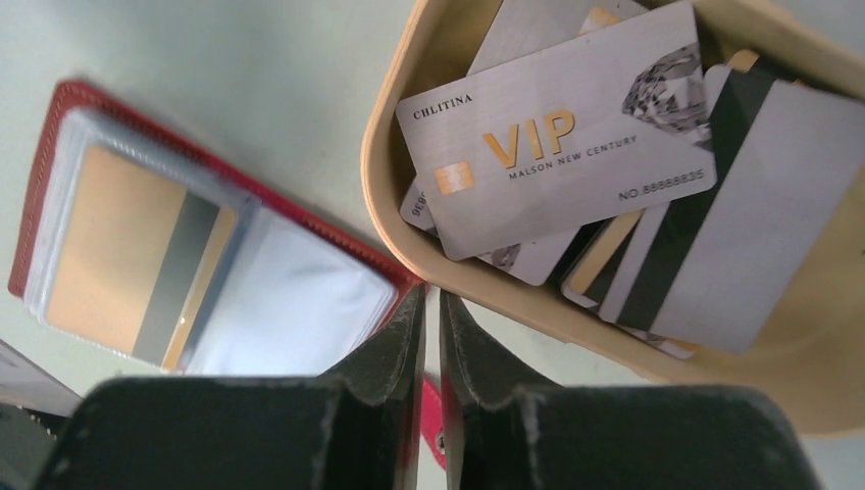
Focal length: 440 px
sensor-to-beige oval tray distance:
16.4 centimetres.
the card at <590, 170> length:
8.8 centimetres.
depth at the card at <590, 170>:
13.7 centimetres.
